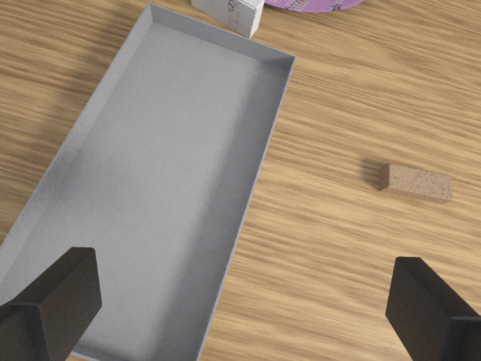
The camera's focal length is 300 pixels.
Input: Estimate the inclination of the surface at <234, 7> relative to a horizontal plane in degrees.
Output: 90
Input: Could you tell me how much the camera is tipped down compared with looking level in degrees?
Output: 69
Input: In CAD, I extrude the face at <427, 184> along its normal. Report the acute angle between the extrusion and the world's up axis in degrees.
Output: 0
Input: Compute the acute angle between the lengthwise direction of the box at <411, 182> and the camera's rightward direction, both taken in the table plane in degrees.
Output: 10
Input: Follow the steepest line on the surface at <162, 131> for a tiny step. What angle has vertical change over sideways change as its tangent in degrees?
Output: 0
